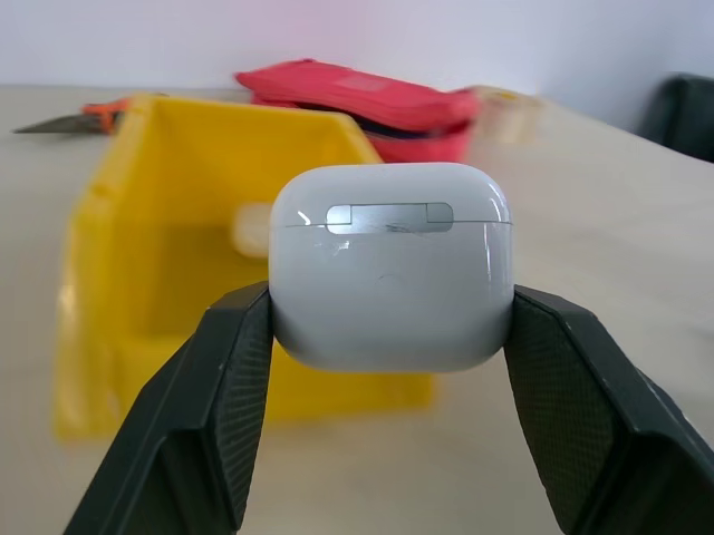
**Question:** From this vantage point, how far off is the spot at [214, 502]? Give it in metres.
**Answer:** Depth: 0.064m.

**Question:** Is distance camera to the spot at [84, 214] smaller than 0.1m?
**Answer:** no

